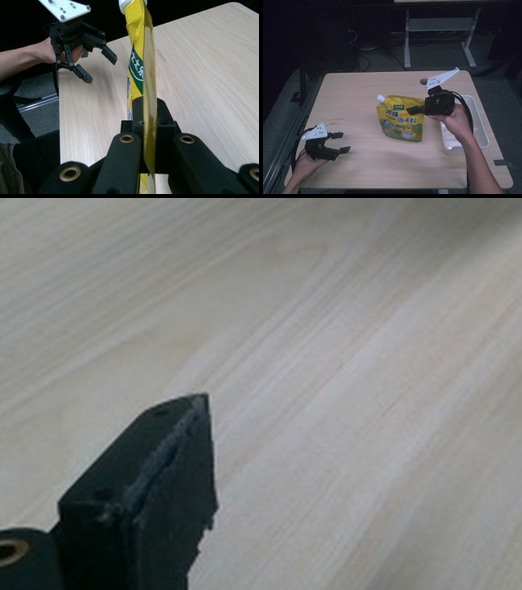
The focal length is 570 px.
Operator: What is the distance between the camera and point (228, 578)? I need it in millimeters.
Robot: Around 170 mm.
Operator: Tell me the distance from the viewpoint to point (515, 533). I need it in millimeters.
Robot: I'd say 173 mm.
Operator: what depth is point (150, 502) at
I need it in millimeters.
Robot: Approximately 76 mm.
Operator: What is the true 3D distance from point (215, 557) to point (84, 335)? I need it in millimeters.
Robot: I get 104 mm.
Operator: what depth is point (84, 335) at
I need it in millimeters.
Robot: 229 mm, roughly.
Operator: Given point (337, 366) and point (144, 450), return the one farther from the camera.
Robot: Point (337, 366) is farther.
